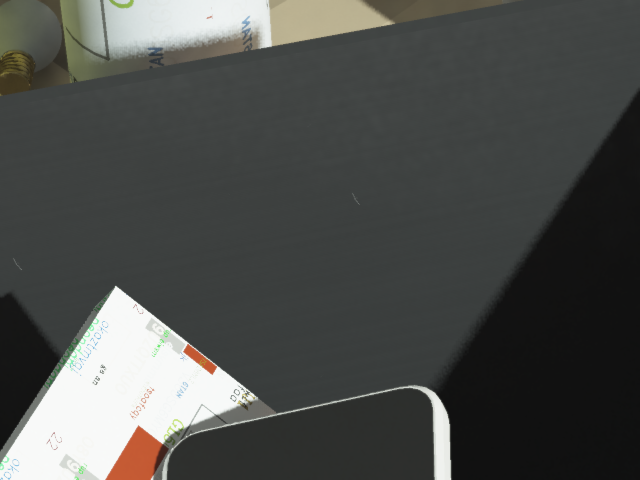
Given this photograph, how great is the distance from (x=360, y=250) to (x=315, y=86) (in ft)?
0.209

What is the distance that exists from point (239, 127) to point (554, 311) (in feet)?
0.429

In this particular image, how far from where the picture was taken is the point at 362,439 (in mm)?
665

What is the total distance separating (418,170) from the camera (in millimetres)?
767

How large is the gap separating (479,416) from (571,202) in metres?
0.085

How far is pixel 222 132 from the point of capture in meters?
0.740

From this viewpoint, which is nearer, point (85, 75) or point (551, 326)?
point (551, 326)

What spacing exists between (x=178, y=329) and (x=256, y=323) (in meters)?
0.023

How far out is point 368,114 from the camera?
0.749m

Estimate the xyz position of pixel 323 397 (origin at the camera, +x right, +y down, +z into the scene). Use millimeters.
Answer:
(1, 47, 817)

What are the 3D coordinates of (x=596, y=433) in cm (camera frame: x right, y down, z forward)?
(8.7, 6.1, 85.8)

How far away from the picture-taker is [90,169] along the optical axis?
0.737 m

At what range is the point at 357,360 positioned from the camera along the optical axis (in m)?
0.810

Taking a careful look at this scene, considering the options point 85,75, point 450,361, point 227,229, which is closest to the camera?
point 227,229

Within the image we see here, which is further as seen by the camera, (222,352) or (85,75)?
(85,75)

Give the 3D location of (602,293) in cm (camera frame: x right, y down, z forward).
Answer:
(8.5, 1.6, 81.7)

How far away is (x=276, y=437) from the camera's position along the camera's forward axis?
0.676m

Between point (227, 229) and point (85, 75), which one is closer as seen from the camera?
point (227, 229)

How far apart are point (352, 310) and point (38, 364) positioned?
0.093 meters

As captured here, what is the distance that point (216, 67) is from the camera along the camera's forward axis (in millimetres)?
725

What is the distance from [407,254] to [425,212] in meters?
0.016

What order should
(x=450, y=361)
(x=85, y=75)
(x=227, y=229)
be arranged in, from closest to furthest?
(x=227, y=229), (x=450, y=361), (x=85, y=75)

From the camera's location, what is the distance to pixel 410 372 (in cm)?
81.9
